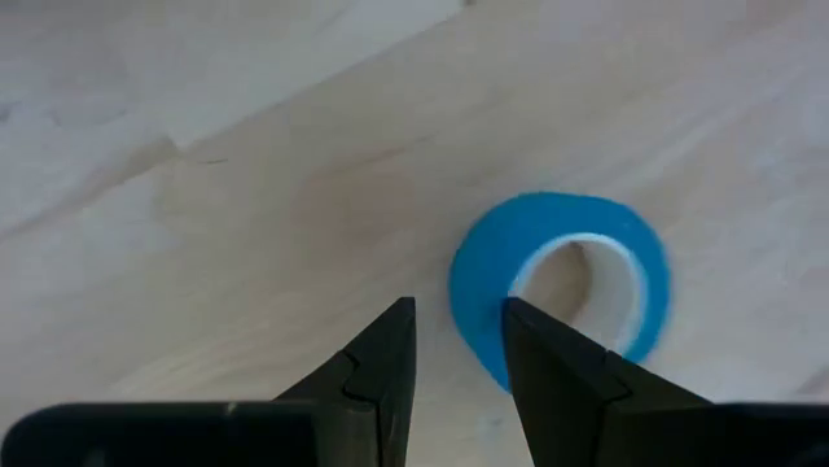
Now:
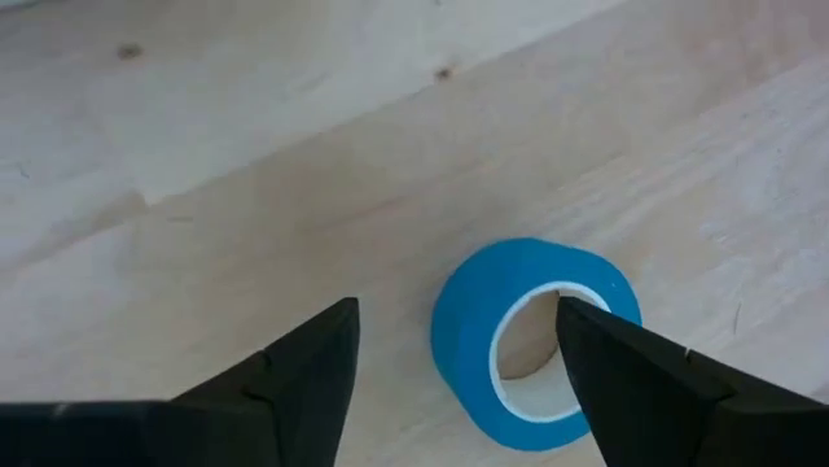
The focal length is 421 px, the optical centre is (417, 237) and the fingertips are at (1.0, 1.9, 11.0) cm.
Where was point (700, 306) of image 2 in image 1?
[751, 246]
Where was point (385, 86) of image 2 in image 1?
[407, 17]
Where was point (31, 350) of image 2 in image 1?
[81, 295]
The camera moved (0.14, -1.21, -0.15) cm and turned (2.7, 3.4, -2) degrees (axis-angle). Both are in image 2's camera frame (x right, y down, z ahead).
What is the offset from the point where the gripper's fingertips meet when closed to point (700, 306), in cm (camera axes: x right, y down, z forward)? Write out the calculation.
In image 1: (751, 246)
Lens distortion: small
Without the rotation = (751, 246) rotated by (-2.7, -3.4, 2) degrees = (712, 276)
Shift in y = 276 - 306 = -30 px
Pixels from centre = 276 - 237 = 39 px
Depth = (focal length * move down - pixels from centre * move ahead) / shift = (421 * (-1.21) - 39 * (-0.15)) / (-30) = (-509.41 - (-5.85)) / (-30) = -503.56 / (-30) = 16.8 cm
Right of the camera = (x - centre x) * depth / focal length = (700 - 417) * 16.8 / 421 = 11.3 cm
Down from the camera = (y - centre y) * depth / focal length = (306 - 237) * 16.8 / 421 = 2.8 cm
Offset = (right, down, depth) - fingertips = (11.3, 2.8, 16.8) - (1.0, 1.9, 11.0) = (10.3, 0.9, 5.8) cm
If I closed now, would that point be between the fingertips? no
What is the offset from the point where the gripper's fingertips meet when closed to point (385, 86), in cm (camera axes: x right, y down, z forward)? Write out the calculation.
In image 1: (407, 17)
Lens distortion: small
Without the rotation = (407, 17) rotated by (-2.7, -3.4, 2) degrees = (390, 40)
Shift in y = 40 - 86 = -46 px
Pixels from centre = 40 - 237 = -197 px
Depth = (focal length * move down - pixels from centre * move ahead) / shift = (421 * (-1.21) - (-197) * (-0.15)) / (-46) = (-509.41 - 29.55) / (-46) = -538.96 / (-46) = 11.7 cm
Right of the camera = (x - centre x) * depth / focal length = (385 - 417) * 11.7 / 421 = -0.9 cm
Down from the camera = (y - centre y) * depth / focal length = (86 - 237) * 11.7 / 421 = -4.2 cm
Offset = (right, down, depth) - fingertips = (-0.9, -4.2, 11.7) - (1.0, 1.9, 11.0) = (-1.9, -6.1, 0.7) cm
If I closed now, would that point be between the fingertips? no
